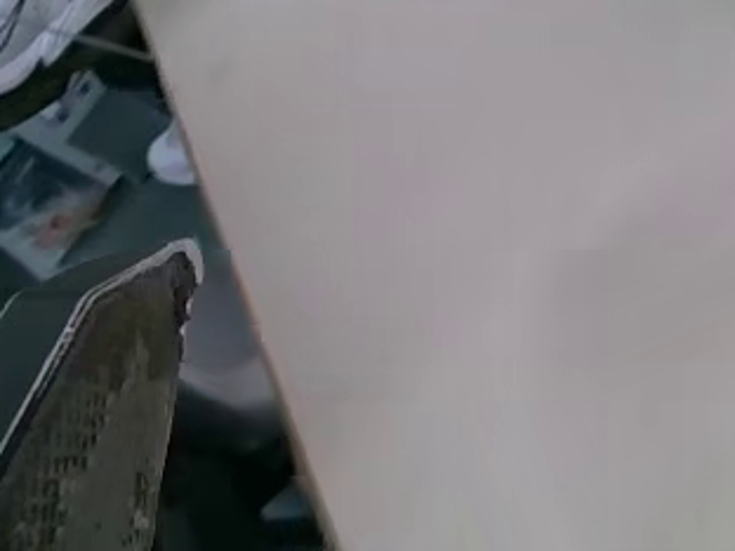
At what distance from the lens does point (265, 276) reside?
0.913 feet

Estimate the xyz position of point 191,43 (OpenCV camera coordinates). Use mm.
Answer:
(-66, -87, 348)

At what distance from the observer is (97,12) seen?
3.049ft

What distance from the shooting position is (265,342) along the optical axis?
0.267m

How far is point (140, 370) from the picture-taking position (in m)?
0.089

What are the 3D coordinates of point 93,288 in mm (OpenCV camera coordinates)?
(-23, 1, 82)

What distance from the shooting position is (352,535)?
0.728ft

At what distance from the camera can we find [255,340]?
27.1 centimetres

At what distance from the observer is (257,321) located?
0.893ft

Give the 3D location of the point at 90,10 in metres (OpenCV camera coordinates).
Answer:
(-0.275, -0.264, 0.928)

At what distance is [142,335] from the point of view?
0.297ft

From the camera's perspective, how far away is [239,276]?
0.285 m
